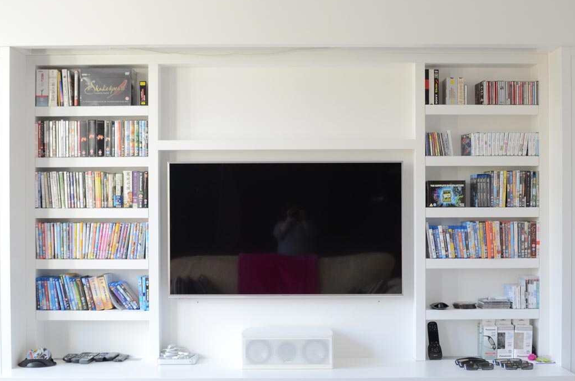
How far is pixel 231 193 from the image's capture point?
139 inches

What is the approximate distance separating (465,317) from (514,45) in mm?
1537

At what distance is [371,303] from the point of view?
3.62 metres

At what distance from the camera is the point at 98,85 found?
11.6ft

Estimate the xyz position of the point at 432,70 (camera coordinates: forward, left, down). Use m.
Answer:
(3.59, -0.84, -0.69)

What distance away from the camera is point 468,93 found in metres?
3.66

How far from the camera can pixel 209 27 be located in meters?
3.37

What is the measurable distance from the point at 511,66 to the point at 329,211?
1.39m

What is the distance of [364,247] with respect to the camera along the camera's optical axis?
3.53 meters

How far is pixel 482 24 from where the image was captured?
3373 mm

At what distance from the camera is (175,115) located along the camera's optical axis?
366cm

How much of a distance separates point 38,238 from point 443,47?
100 inches

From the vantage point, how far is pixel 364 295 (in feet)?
11.5

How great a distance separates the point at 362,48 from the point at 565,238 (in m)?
1.53

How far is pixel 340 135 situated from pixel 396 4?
0.78 metres

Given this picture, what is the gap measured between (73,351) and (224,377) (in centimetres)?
106

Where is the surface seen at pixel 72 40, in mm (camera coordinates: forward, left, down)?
(3354, 1159, -807)

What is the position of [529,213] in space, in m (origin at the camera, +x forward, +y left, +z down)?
(3.51, -1.38, 0.13)
